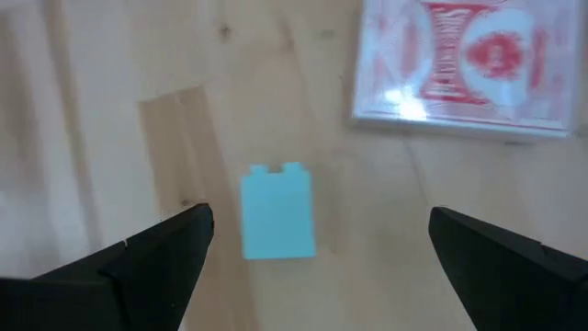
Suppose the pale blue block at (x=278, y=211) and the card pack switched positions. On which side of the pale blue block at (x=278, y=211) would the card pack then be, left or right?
Left
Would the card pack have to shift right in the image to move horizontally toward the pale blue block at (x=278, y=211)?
No
